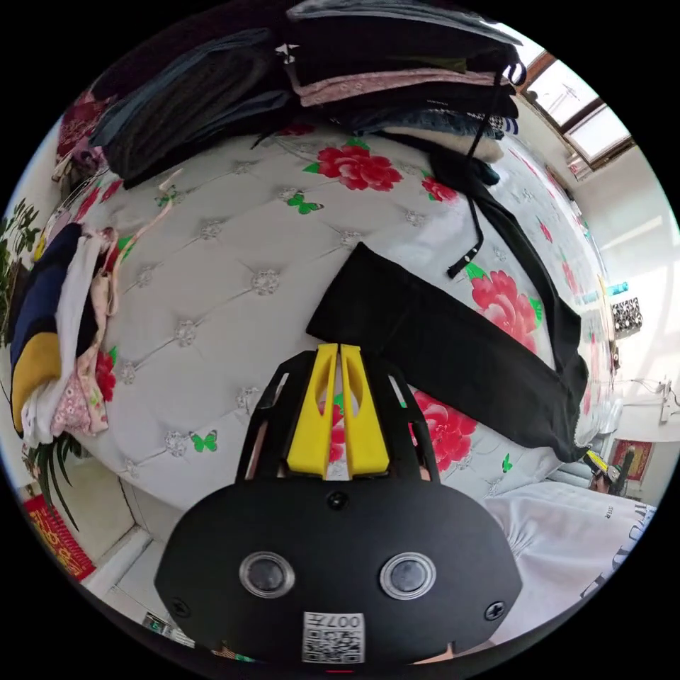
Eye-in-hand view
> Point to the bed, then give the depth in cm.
(234, 282), 21 centimeters
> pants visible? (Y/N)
Y.
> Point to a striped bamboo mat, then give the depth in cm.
Can't see any striped bamboo mat.
